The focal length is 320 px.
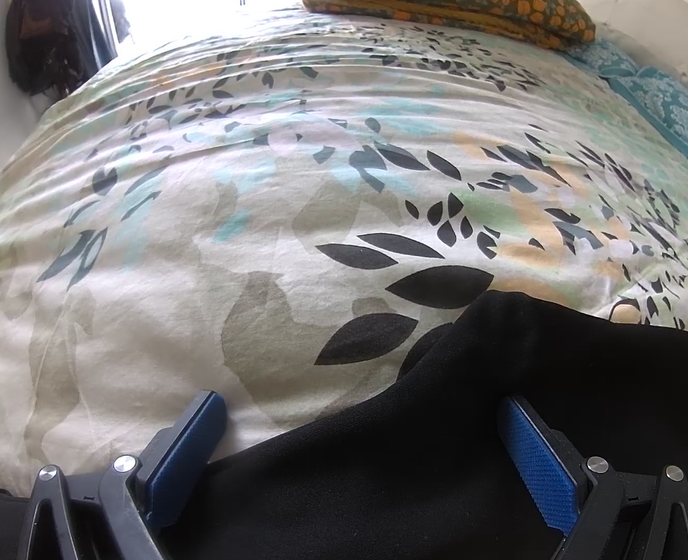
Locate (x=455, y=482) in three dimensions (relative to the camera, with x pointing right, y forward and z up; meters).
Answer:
(0.036, 0.084, -0.065)

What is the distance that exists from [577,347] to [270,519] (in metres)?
0.121

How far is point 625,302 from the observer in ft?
0.429

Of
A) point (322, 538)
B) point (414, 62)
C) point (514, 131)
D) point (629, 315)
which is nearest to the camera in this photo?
point (322, 538)

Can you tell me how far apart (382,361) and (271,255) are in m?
0.070

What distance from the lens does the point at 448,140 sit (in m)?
0.223

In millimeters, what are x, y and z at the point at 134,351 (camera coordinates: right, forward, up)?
(-93, 117, -29)

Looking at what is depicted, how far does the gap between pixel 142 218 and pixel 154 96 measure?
245 mm

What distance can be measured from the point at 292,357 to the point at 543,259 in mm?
136

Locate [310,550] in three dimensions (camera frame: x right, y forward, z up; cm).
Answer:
(-1.1, 6.7, -7.6)

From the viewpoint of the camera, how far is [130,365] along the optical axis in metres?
0.113

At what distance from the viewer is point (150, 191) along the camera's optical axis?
0.610ft

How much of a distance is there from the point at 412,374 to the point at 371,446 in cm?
2.7

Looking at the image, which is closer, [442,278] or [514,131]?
[442,278]

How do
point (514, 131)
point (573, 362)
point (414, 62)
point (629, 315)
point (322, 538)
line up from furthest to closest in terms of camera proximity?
point (414, 62) → point (514, 131) → point (629, 315) → point (573, 362) → point (322, 538)

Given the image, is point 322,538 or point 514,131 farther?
point 514,131

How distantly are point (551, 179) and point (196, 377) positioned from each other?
267 mm

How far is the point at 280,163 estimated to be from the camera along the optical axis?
0.196 metres

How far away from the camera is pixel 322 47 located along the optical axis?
1.305 feet

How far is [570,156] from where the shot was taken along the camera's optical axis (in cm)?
24.0

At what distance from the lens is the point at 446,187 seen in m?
0.184

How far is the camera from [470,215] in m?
0.170
